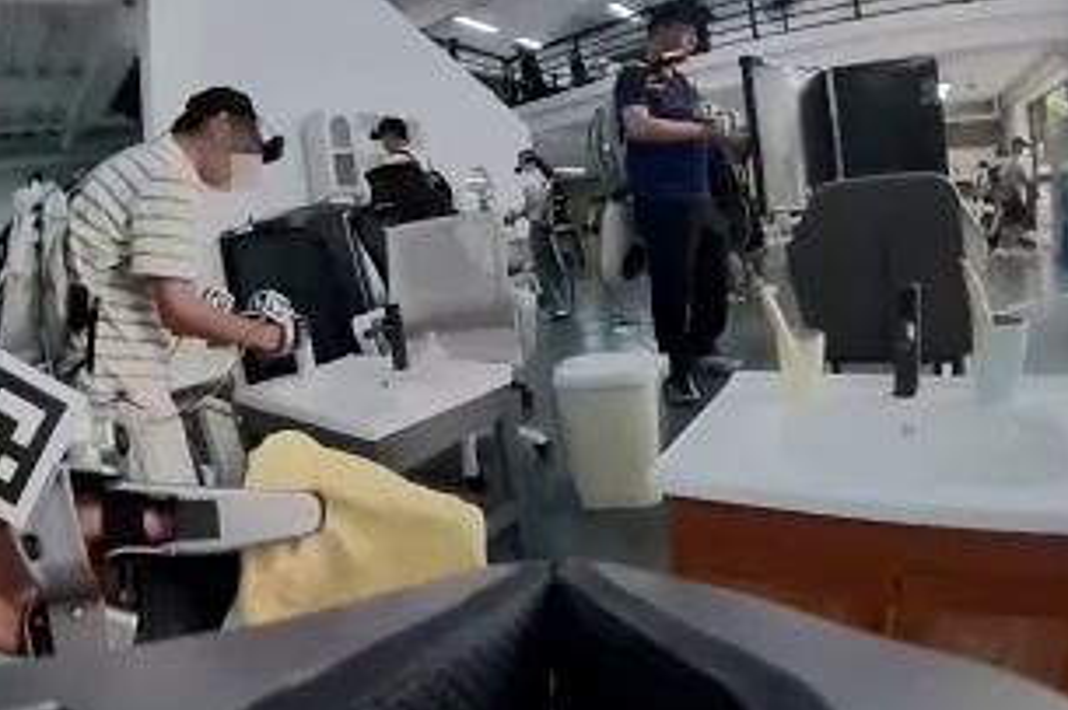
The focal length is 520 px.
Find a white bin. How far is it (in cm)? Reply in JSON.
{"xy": [607, 393], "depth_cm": 136.6}
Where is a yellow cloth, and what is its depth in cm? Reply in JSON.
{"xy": [390, 529], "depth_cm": 27.4}
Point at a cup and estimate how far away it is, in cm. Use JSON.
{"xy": [999, 361], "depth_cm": 63.5}
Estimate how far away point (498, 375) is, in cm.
123.1
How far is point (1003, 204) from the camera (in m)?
4.458
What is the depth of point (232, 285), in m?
2.296
